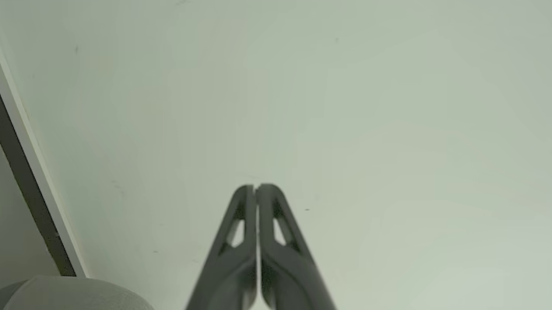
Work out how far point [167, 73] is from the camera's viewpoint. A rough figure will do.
626 mm.
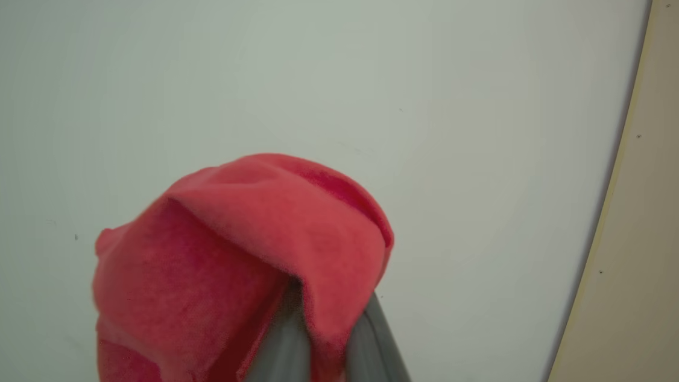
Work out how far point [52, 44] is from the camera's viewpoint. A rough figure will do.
374 mm.
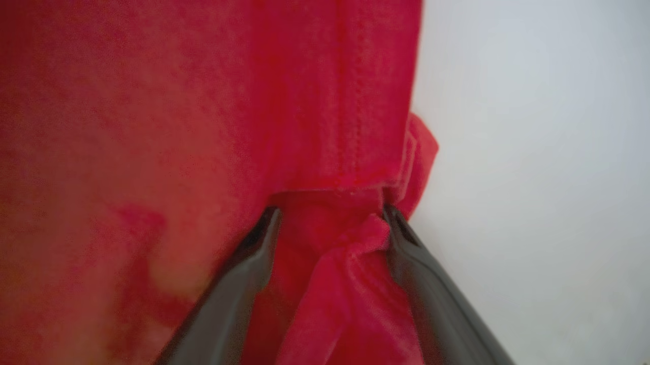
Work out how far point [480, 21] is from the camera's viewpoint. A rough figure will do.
92 mm.
